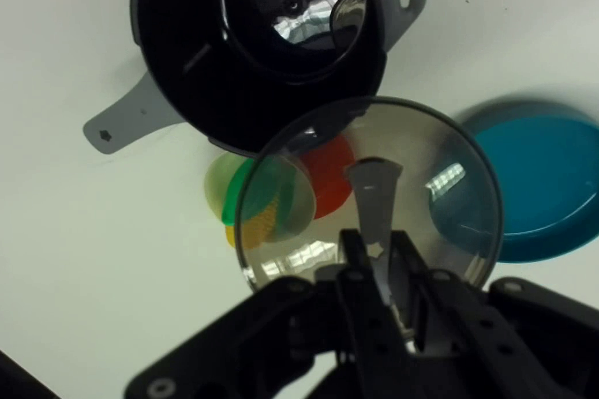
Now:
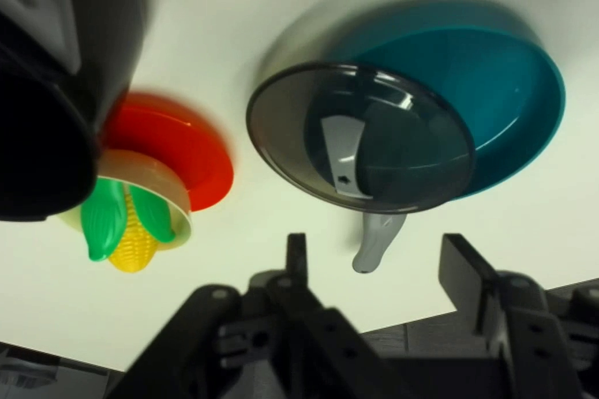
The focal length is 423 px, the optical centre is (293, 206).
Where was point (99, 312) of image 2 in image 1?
[114, 319]
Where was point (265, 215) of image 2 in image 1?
hidden
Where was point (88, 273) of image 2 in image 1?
[140, 268]
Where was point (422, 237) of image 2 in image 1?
hidden
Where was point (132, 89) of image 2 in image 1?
hidden
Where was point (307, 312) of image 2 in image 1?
on the gripper
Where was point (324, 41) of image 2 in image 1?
[467, 115]
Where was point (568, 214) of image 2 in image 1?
hidden
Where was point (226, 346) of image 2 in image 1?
on the gripper
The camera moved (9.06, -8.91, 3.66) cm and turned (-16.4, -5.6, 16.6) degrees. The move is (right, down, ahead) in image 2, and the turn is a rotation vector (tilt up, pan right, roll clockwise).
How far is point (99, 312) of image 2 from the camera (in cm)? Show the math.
Match in image 1: (114, 319)
Lens distortion: small
Corrected for the turn = (114, 319) rotated by (16.4, 5.6, -16.6) degrees = (187, 232)
Disparity in x = 187 - 99 = 88 px
Pixels from centre = 187 - 293 = -106 px
Depth = (focal length × move right - pixels from centre × move ahead) / disparity = (423 × 9.06 - (-106) × 3.66) / 88 = (3832.38 - (-387.96)) / 88 = 4220.34 / 88 = 48.0 cm
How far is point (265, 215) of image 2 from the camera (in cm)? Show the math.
Match in image 1: hidden, so can't triangulate
Estimated depth ≈ 30.6 cm
